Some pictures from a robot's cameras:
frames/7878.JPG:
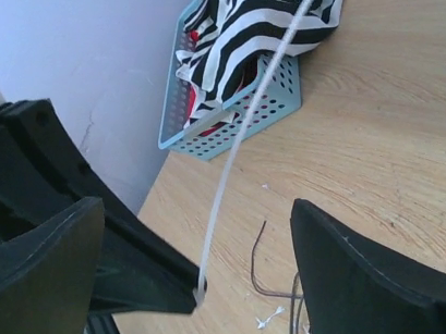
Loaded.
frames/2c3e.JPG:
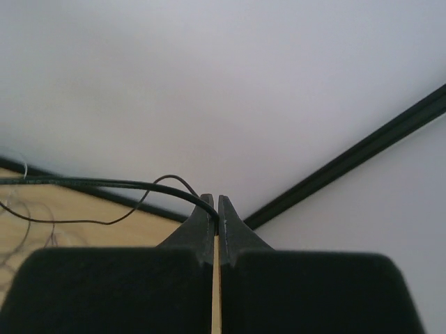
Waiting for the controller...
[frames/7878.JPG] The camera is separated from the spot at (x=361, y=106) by 452 millimeters.
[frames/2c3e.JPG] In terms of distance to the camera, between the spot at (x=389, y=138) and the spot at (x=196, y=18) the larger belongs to the spot at (x=389, y=138).
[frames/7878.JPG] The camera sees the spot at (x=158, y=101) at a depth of 795 millimeters.
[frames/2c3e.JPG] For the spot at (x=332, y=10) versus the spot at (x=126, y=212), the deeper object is the spot at (x=126, y=212).
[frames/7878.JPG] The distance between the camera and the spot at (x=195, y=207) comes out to 630 millimeters.
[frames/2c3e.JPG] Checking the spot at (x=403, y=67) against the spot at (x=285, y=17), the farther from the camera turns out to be the spot at (x=403, y=67).
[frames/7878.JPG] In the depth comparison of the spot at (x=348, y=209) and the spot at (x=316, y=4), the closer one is the spot at (x=348, y=209).
